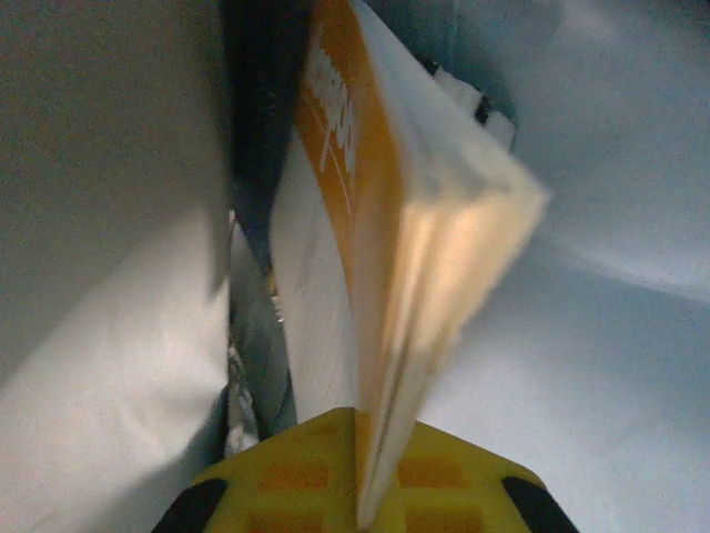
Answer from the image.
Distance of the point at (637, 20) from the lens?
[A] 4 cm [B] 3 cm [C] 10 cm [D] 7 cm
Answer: [C]
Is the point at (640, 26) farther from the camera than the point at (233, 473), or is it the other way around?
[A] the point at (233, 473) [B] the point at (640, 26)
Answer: [B]
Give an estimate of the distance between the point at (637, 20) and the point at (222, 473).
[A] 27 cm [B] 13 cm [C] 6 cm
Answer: [B]
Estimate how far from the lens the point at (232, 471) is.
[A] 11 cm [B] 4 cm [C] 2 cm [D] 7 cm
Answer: [D]
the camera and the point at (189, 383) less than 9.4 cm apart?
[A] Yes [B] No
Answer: [B]
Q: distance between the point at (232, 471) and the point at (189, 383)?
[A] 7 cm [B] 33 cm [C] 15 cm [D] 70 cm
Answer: [C]
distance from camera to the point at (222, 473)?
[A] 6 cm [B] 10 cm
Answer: [A]
